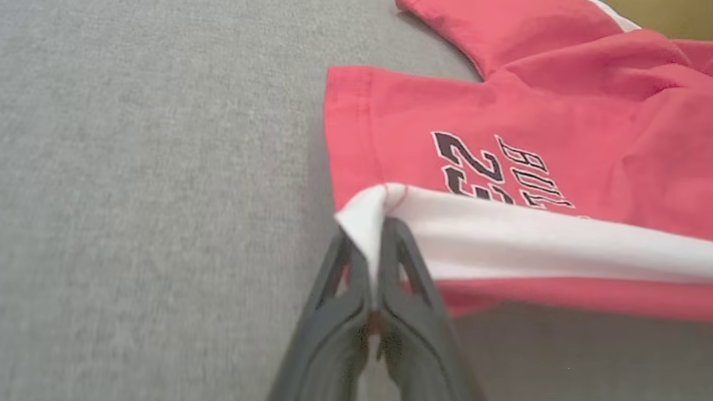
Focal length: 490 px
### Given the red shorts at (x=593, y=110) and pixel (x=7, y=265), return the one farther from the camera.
The red shorts at (x=593, y=110), it's more distant.

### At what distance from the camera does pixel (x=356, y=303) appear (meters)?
Somewhere near 0.079m.

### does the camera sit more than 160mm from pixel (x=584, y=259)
No

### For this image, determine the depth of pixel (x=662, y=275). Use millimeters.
About 123mm from the camera.

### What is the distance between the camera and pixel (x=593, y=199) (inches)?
Estimated at 7.8in.

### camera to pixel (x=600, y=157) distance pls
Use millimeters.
It's roughly 219mm from the lens.

